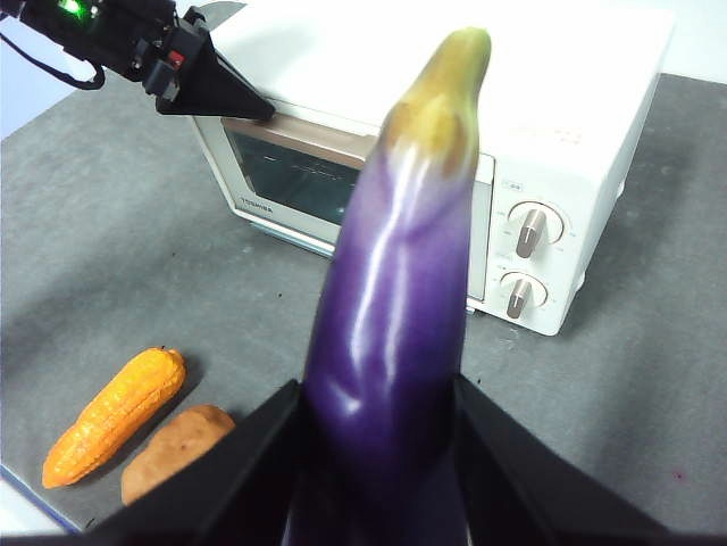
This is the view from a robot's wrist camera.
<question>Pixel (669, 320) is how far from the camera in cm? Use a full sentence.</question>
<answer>In this image, the depth of pixel (669, 320) is roughly 45.4 cm.</answer>
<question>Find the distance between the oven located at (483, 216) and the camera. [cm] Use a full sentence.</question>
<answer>The oven located at (483, 216) appears at a camera distance of 36.5 cm.</answer>
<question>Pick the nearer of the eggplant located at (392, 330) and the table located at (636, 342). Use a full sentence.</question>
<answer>The nearer to the camera, of the eggplant located at (392, 330) and the table located at (636, 342), is the eggplant.</answer>
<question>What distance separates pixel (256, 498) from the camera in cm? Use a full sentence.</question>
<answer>Pixel (256, 498) lies at roughly 8.5 cm from the camera.</answer>
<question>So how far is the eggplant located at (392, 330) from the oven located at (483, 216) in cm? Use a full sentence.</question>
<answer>Taking depth into account, the eggplant located at (392, 330) and the oven located at (483, 216) are 27.7 cm apart.</answer>
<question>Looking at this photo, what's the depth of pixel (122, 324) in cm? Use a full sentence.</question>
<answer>The z-distance from the camera to pixel (122, 324) is 52.1 cm.</answer>
